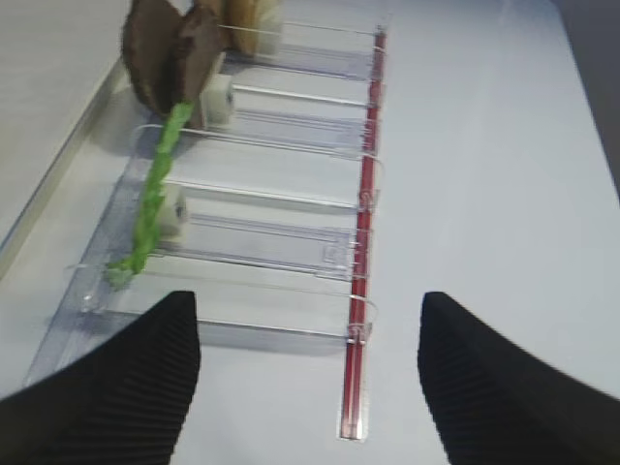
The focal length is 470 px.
(1) Robot, is the red strip @ column 352, row 397 under 30 cm from your finger tips? Reply YES or NO.
Solution: YES.
